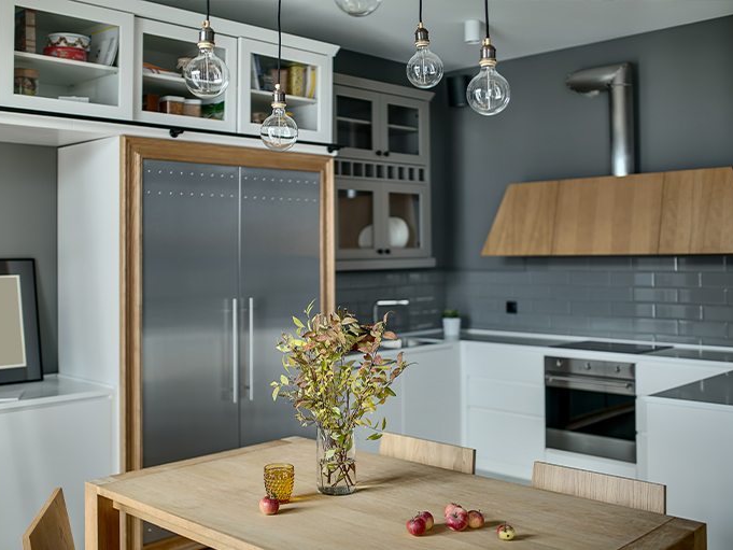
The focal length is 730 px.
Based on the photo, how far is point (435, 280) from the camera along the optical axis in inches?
227

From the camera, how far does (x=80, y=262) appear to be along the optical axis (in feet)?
11.9

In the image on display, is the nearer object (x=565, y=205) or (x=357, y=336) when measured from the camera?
(x=357, y=336)

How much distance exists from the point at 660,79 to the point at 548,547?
379cm

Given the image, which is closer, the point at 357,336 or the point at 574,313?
the point at 357,336

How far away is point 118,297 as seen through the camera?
337 cm

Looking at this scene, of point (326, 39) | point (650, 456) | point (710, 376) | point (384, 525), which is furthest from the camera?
point (326, 39)

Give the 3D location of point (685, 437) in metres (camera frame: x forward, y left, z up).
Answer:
(3.01, -1.32, -0.67)

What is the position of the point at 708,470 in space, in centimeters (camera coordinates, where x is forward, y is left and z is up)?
(297, -140, -80)

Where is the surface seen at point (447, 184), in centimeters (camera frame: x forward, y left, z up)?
(580, -64, 72)

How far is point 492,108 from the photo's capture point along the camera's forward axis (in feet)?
6.60

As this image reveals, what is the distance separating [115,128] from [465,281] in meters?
3.16

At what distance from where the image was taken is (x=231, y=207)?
12.3 ft

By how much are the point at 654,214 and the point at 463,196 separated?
5.42 feet

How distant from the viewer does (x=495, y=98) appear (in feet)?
6.54

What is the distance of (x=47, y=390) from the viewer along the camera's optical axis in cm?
341

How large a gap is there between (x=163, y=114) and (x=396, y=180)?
2.06 metres

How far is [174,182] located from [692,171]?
2948 millimetres

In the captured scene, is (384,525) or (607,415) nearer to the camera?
(384,525)

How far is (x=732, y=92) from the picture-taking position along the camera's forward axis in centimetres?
438

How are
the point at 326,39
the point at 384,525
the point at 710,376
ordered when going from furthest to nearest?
1. the point at 326,39
2. the point at 710,376
3. the point at 384,525

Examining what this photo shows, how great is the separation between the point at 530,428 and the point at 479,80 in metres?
3.18

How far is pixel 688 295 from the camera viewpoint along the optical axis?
4560 mm
